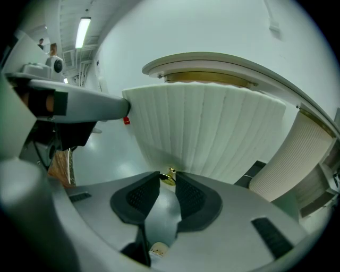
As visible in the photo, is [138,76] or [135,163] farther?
[138,76]

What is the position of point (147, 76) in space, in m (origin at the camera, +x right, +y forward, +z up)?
(-0.303, 0.907, 0.764)

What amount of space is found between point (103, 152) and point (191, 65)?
4.405 feet

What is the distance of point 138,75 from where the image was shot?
0.962 m

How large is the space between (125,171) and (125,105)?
879 mm

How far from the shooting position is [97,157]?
84.5 cm

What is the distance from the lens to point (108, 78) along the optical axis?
1.544 metres

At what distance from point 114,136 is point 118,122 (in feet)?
2.122

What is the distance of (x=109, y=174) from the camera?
0.682 m

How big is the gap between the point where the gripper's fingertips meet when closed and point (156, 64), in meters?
0.234

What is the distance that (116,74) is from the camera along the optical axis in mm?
1237

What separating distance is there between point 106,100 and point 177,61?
6.35 inches

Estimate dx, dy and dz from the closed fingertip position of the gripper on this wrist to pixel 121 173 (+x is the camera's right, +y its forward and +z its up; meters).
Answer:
(-0.489, 0.602, -0.364)

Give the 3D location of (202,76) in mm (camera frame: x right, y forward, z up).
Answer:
(90, 183, 156)

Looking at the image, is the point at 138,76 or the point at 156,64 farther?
the point at 138,76

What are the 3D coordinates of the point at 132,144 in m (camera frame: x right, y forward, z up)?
(-0.532, 1.078, -0.156)

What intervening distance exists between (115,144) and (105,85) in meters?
2.117

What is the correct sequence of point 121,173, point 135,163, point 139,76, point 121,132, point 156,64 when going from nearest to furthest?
1. point 156,64
2. point 121,173
3. point 135,163
4. point 139,76
5. point 121,132

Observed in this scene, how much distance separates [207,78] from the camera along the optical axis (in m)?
0.179

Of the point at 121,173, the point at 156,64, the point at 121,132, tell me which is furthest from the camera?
the point at 121,132

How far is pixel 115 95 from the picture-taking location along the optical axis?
1650mm

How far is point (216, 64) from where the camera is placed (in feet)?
0.371

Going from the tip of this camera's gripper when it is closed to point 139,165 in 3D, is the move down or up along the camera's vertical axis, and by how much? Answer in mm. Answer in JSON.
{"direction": "down", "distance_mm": 288}

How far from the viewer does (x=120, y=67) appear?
1084mm

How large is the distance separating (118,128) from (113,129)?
0.377ft
